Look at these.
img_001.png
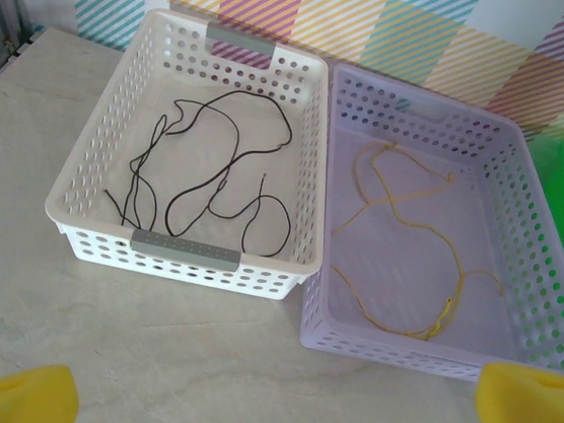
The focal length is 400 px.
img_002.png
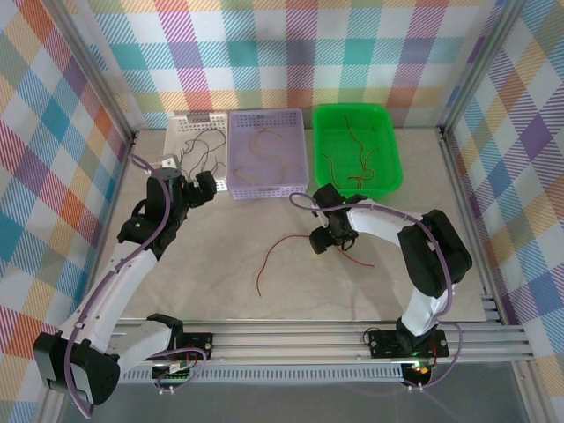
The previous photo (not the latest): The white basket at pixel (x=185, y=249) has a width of 20.9 cm.
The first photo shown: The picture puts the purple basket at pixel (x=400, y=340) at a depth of 29.6 cm.
